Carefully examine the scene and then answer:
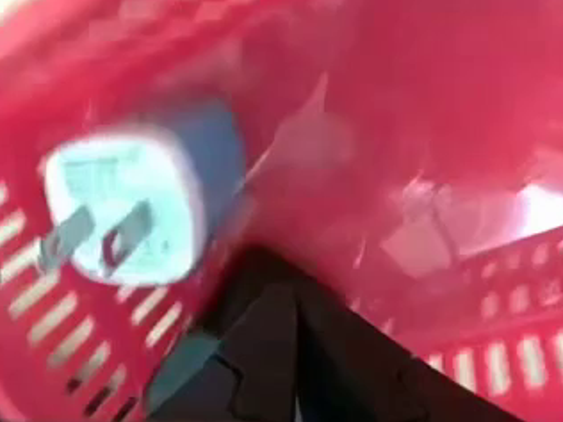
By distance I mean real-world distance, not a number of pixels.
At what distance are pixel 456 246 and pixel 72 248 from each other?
0.084m

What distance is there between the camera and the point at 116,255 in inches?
4.48

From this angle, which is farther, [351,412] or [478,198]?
[478,198]

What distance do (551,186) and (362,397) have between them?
0.253 feet

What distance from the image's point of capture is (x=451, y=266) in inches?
5.37

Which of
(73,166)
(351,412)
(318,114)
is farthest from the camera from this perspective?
(318,114)

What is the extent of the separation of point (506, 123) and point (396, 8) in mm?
32

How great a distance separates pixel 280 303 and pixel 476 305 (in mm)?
64

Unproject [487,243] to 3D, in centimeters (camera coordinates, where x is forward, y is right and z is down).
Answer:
(13.2, 4.5, 0.7)

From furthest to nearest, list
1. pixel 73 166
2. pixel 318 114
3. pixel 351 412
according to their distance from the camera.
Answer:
pixel 318 114 → pixel 73 166 → pixel 351 412

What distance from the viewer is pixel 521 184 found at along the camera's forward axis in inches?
4.87

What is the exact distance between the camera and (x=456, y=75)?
0.117 metres

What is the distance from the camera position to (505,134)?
0.393 feet

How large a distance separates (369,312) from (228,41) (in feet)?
0.245

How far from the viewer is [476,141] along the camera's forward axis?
0.122 meters

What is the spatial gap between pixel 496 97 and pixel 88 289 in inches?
3.83

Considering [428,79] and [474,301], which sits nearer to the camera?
[428,79]

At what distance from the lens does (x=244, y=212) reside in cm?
14.4

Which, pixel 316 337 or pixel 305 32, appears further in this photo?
pixel 305 32

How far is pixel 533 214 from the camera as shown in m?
0.126

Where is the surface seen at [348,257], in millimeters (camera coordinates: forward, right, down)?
(143, 16, 11)

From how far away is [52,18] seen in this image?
3.18 inches

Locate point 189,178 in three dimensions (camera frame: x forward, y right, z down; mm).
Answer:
(106, -17, -6)
